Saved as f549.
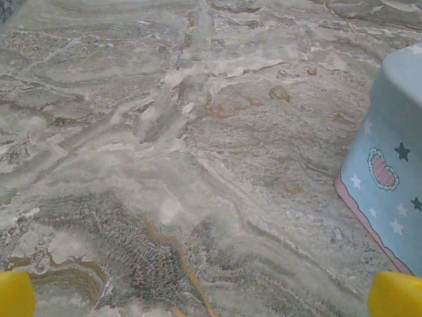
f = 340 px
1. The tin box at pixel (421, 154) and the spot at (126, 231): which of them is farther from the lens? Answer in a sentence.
Comparing the tin box at pixel (421, 154) with the spot at (126, 231), the object at greater depth is the spot at (126, 231).
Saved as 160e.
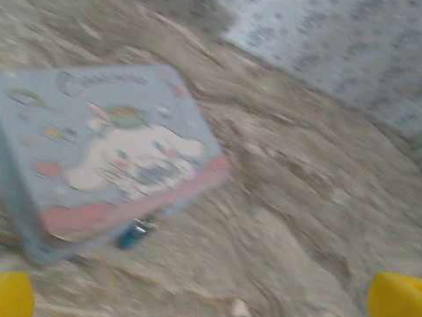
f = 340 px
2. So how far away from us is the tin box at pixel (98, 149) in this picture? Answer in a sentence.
The image puts the tin box at pixel (98, 149) at a depth of 24.3 centimetres.
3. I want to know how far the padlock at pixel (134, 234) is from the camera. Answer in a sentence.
Relative to the camera, the padlock at pixel (134, 234) sits at a depth of 27.8 centimetres.
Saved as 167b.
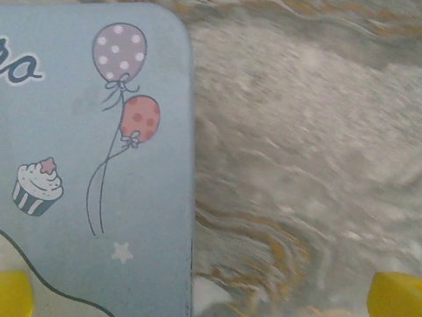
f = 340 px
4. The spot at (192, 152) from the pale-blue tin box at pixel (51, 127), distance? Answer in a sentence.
A string stretched from the spot at (192, 152) to the pale-blue tin box at pixel (51, 127) would measure 4.0 centimetres.
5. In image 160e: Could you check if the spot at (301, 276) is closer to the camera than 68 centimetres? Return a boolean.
true
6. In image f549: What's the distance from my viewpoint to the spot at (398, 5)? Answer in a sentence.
The spot at (398, 5) sits 29.6 centimetres from the camera.
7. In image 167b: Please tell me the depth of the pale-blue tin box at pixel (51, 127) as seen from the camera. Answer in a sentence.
From where the picture was taken, the pale-blue tin box at pixel (51, 127) is about 9.2 centimetres away.
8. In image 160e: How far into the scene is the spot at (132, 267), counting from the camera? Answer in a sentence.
Along the camera's viewing axis, the spot at (132, 267) is 29.3 centimetres out.
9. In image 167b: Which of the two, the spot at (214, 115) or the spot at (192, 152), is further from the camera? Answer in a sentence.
Comparing how far the spot at (214, 115) and the spot at (192, 152) are from the camera, the farther is the spot at (214, 115).
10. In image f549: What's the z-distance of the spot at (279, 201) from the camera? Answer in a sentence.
The camera is separated from the spot at (279, 201) by 17.8 centimetres.
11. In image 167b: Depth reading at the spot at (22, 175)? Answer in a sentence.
The camera is separated from the spot at (22, 175) by 9.1 centimetres.
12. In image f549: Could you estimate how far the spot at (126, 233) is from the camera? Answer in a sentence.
Looking through the camera, the spot at (126, 233) is about 16.8 centimetres away.
